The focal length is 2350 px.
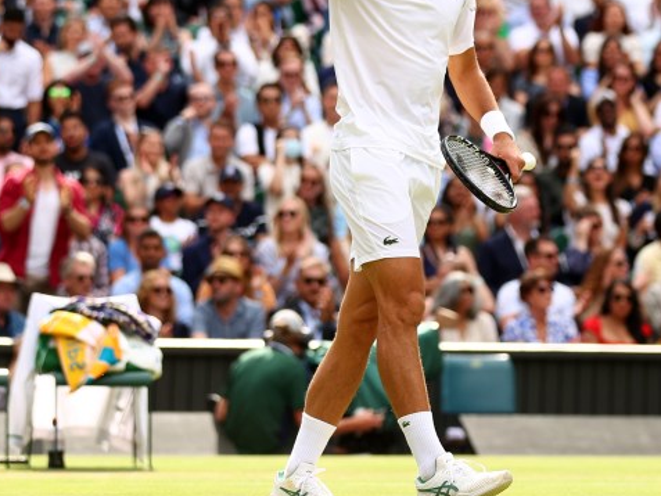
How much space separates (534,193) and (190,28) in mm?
3502

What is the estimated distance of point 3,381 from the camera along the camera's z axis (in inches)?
543

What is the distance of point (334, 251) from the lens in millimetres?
17820

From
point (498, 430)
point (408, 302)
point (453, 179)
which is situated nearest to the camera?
point (408, 302)

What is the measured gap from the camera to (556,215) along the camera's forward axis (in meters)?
19.2

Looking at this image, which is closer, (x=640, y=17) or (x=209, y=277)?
(x=209, y=277)

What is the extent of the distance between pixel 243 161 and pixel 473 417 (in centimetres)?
371

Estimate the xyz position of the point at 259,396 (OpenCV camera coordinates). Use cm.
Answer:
(-45, 95, 1506)

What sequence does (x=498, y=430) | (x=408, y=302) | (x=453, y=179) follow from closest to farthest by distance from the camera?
(x=408, y=302) → (x=498, y=430) → (x=453, y=179)

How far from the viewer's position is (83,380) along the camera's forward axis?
1339 centimetres

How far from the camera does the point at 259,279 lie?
17061mm

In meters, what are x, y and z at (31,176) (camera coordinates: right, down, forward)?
(-2.05, -0.49, 16.09)

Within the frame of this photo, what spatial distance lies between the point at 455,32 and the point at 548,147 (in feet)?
37.4

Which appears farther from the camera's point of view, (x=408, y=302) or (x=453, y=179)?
(x=453, y=179)

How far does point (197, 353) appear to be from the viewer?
1589cm

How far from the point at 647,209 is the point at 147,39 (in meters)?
4.43

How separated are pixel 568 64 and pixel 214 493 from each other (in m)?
11.5

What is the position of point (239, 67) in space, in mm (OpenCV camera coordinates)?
(-754, -1491, 19375)

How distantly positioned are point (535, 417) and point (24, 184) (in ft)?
12.6

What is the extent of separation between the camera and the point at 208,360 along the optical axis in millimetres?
15943

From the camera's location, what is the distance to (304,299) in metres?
16.7

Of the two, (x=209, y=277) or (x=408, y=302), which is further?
(x=209, y=277)

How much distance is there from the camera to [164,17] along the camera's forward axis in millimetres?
19662
